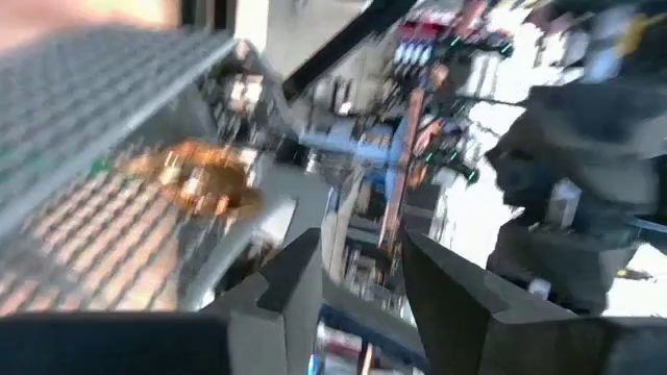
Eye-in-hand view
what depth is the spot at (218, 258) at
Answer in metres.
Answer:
Around 0.201 metres.
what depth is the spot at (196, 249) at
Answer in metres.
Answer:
Around 0.204 metres.
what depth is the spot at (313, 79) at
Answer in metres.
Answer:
Around 0.323 metres.
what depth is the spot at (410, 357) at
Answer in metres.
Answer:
Around 0.397 metres.
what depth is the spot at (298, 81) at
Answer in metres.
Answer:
Around 0.327 metres.
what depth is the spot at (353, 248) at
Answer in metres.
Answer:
Around 5.560 metres.
